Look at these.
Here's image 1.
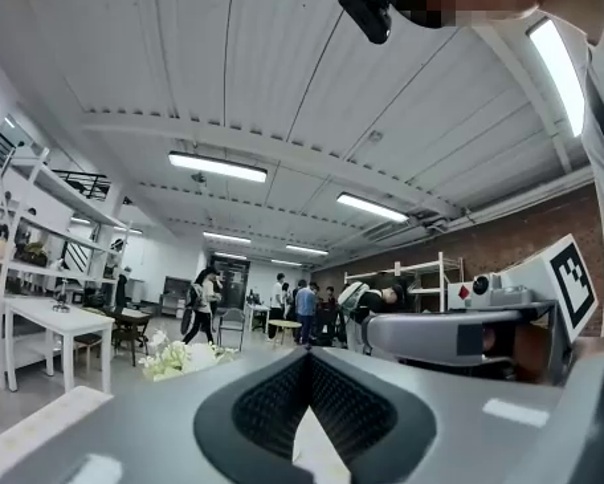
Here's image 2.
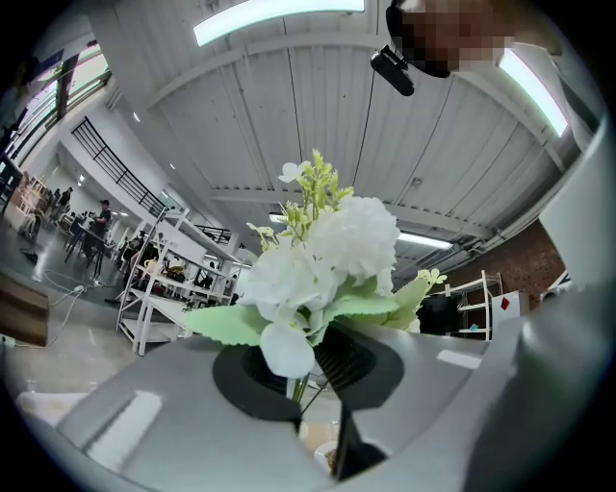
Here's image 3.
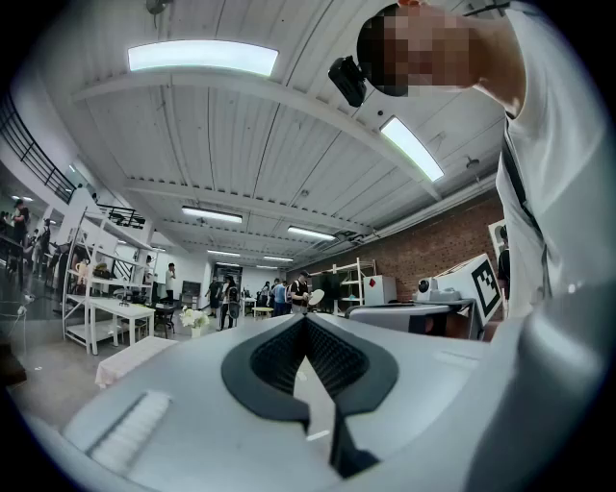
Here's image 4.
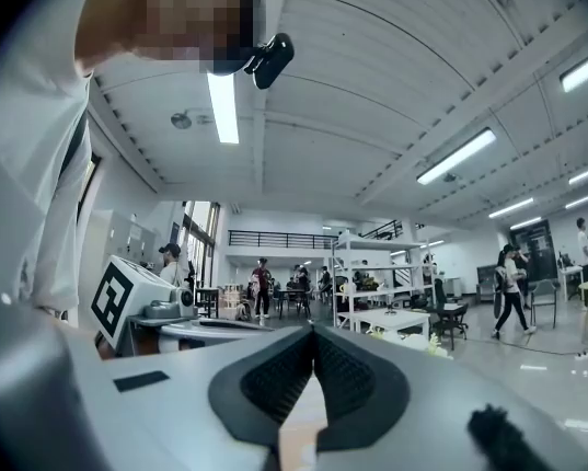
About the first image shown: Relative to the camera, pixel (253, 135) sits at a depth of 2.1 m.
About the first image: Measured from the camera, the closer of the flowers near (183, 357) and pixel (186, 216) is the flowers near (183, 357).
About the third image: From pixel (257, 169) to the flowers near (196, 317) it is 2.1 m.
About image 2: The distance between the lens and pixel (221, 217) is 3.1 m.
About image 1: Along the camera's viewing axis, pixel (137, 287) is 4.8 m out.
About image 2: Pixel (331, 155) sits 1.7 m from the camera.
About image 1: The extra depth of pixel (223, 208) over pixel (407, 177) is 1.7 m.
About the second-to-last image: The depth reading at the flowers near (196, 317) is 0.6 m.
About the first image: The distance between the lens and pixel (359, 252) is 5.5 m.
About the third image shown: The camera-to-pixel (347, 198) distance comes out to 2.7 m.
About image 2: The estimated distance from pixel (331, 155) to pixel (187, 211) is 2.1 m.
